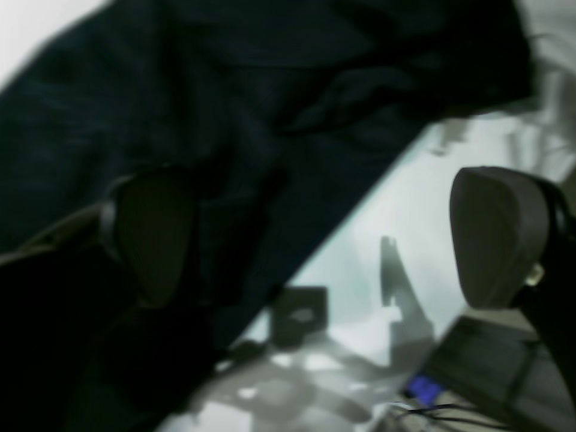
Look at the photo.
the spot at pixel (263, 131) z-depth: 25.1 centimetres.
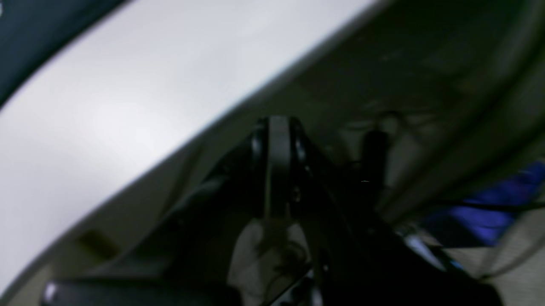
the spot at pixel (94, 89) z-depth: 16.5 centimetres.
